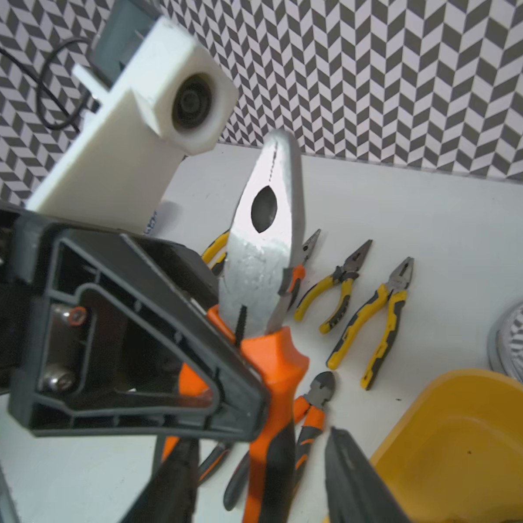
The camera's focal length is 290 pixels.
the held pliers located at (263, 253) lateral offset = Right 5 mm
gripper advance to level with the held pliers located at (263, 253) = 16 mm
